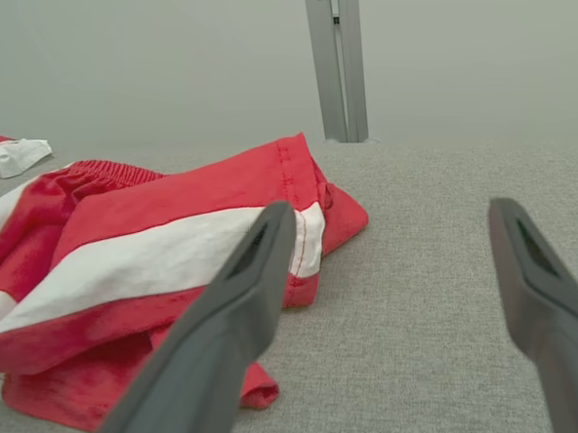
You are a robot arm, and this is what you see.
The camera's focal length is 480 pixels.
Q: What distance is pixel (565, 150) from the camera at, in cm? Roughly is fine.
A: 40 centimeters
Q: What distance is pixel (425, 400) from the camera at, in cm? Roughly is fine.
A: 22 centimeters
Q: What distance is pixel (564, 412) from the camera at, in cm? Roughly is fine.
A: 7 centimeters
Q: What distance is pixel (419, 85) from the camera at, in cm? Roughly is fine.
A: 72 centimeters
Q: What distance is pixel (519, 16) from the camera at, in cm? Roughly is fine.
A: 62 centimeters
Q: What distance is pixel (437, 291) from the camera at, in cm? Roughly is fine.
A: 28 centimeters
